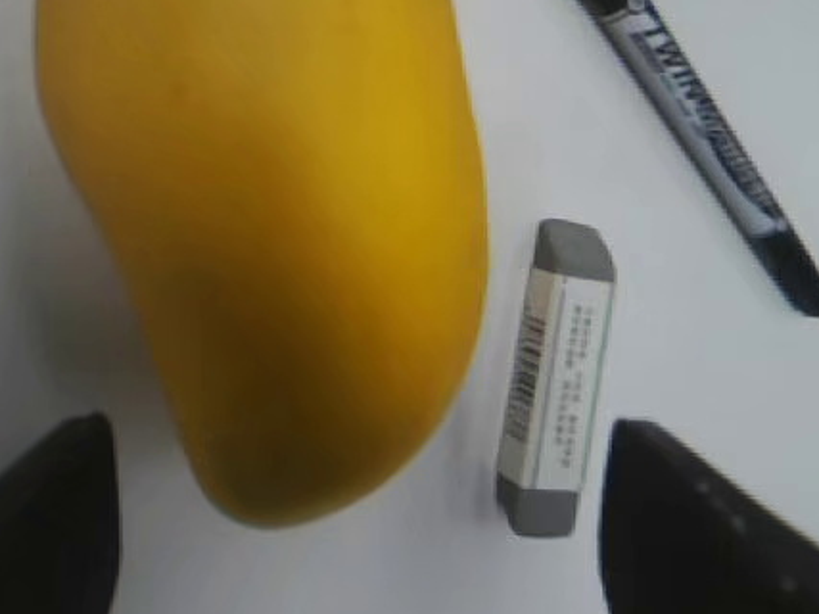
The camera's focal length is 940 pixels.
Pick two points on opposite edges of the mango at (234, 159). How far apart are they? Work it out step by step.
Physical size ~ 5.5 cm
Opposite edges: (81, 190), (470, 113)
Apparent size = sqrt((470 - 81)**2 + (190 - 113)**2) = 397 px
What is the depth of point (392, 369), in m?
0.125
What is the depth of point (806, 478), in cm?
22.6
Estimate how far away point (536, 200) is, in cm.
19.2
